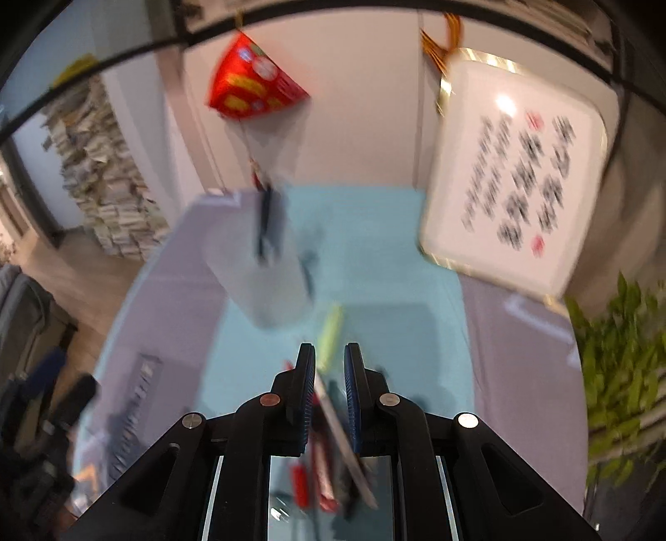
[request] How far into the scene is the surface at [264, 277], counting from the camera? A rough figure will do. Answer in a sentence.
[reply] Measured from the camera, the surface at [264, 277] is 18 cm away.
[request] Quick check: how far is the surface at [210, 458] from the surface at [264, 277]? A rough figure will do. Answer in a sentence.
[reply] The surface at [210, 458] and the surface at [264, 277] are 13 cm apart.
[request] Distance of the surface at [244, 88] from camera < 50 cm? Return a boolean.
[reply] true
